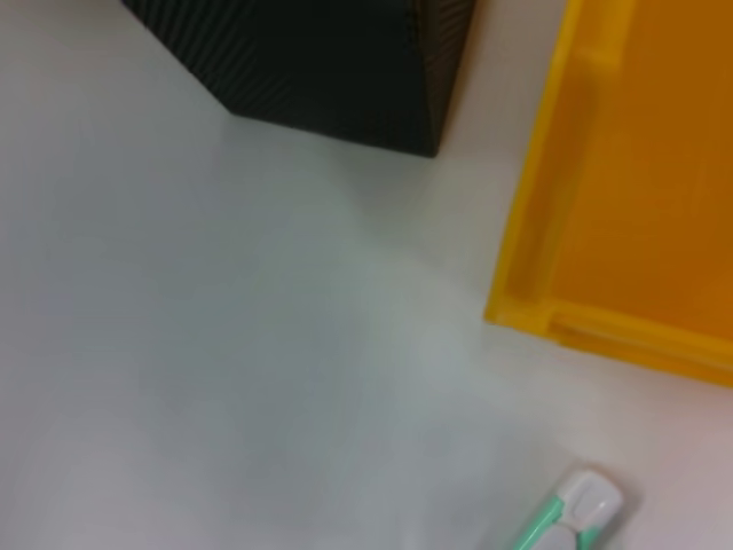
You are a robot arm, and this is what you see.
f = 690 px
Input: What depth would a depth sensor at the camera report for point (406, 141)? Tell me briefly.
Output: 20.7 cm from the camera.
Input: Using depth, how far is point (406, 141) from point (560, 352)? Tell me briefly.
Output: It comes to 7.8 cm.
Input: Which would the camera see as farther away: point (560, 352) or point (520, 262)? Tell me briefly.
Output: The more distant is point (560, 352).
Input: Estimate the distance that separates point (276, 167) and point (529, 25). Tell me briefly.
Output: ~9.2 cm
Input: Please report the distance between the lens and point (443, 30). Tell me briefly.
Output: Its depth is about 16.7 cm.
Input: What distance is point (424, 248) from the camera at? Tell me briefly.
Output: Around 21.6 cm.
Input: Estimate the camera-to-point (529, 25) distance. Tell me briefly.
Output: About 22.0 cm from the camera.
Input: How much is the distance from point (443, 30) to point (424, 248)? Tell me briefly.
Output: Looks like 7.0 cm.
